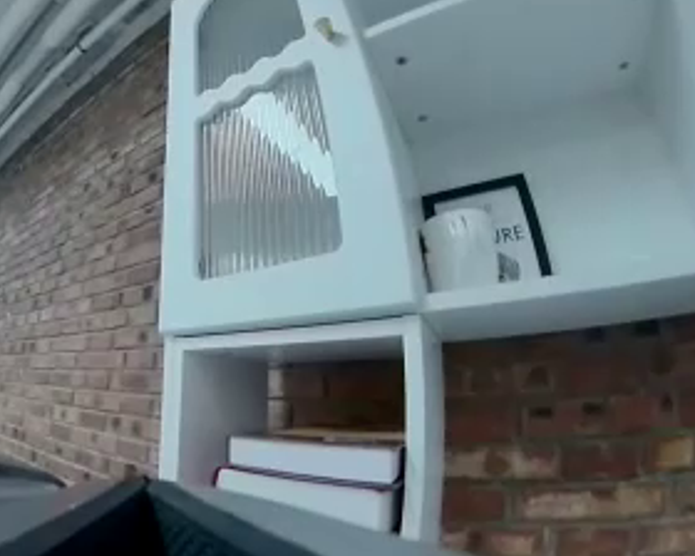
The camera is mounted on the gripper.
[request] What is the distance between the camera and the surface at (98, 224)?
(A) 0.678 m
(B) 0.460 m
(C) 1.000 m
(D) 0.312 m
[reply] (C) 1.000 m
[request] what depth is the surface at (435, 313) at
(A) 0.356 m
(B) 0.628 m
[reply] (A) 0.356 m
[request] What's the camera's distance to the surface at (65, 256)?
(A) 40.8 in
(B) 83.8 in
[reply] (A) 40.8 in
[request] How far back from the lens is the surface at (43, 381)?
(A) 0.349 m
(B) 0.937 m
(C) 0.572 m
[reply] (B) 0.937 m
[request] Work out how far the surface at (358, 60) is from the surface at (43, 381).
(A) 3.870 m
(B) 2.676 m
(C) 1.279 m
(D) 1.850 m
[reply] (C) 1.279 m
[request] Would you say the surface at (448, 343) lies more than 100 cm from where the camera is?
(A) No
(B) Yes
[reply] (A) No
